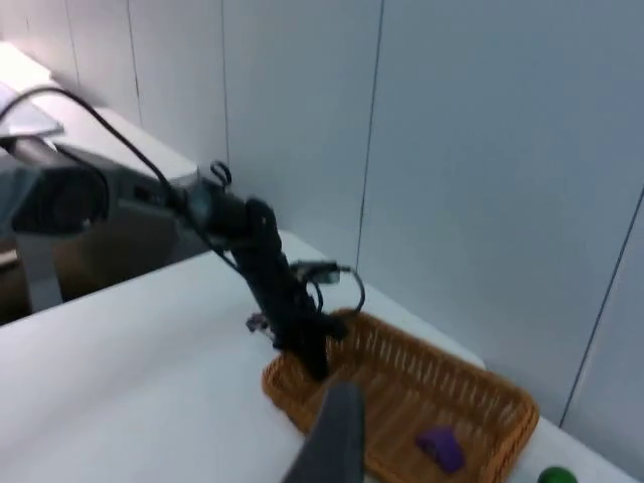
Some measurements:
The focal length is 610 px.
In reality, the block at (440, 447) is 36 mm wide.
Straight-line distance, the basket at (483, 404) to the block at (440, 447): 94 mm.
